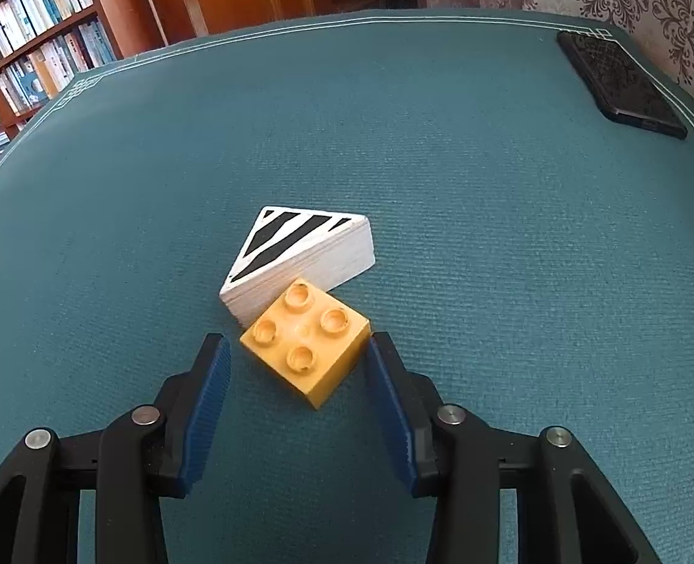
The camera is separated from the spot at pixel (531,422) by 10.9 centimetres.
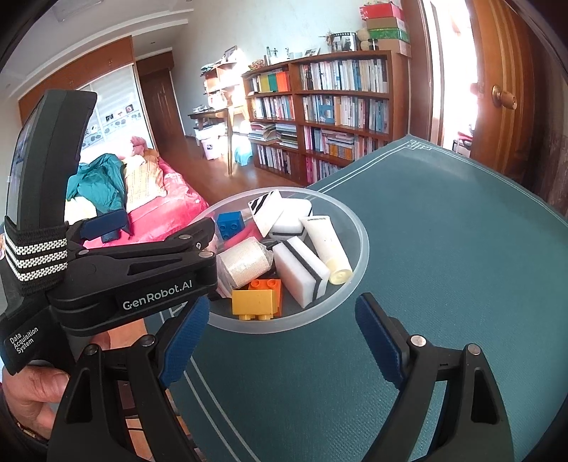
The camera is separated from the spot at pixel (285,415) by 12.8 centimetres.
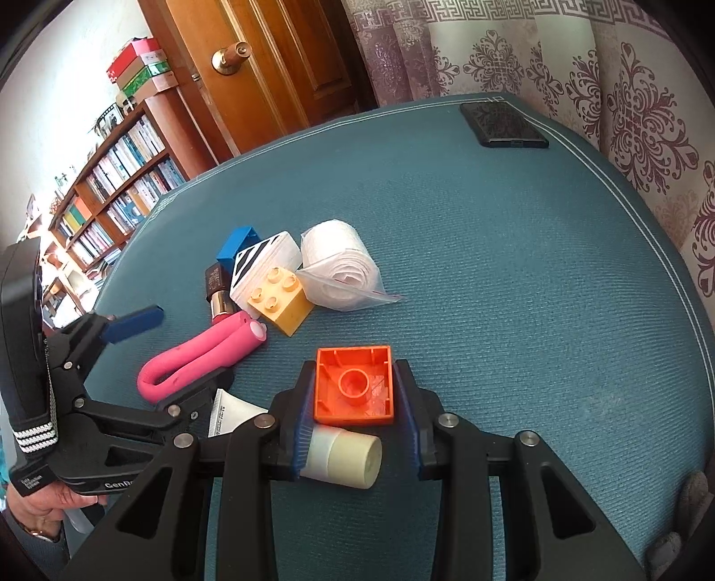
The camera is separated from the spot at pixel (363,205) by 21.5 centimetres.
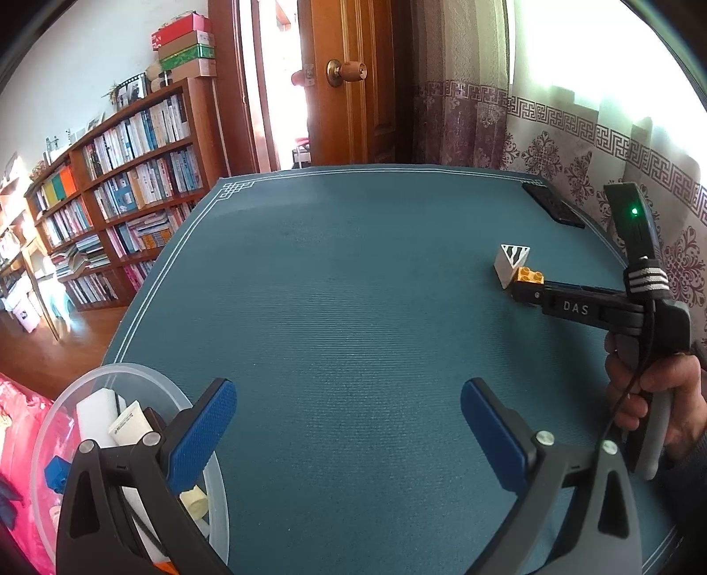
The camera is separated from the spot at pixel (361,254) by 29.4 centimetres.
